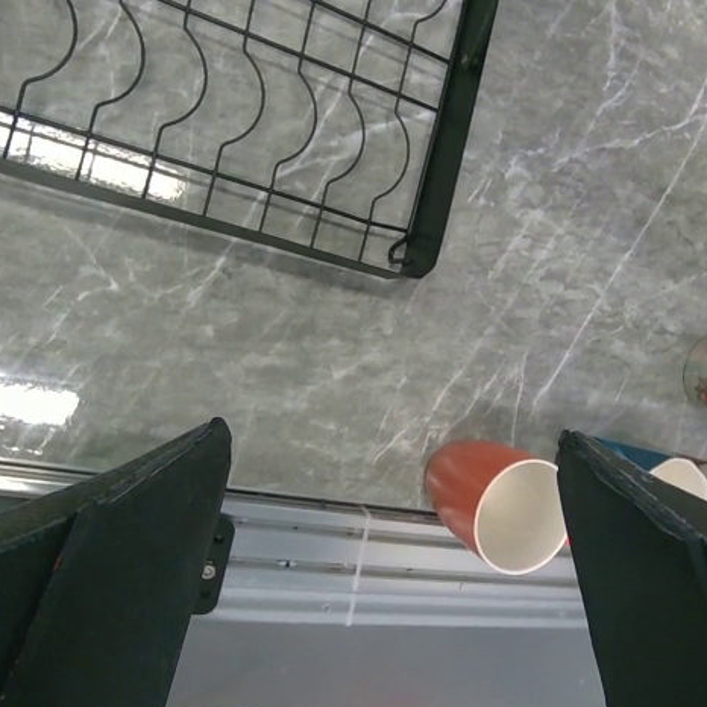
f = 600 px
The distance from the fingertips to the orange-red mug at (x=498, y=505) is 34.0cm.
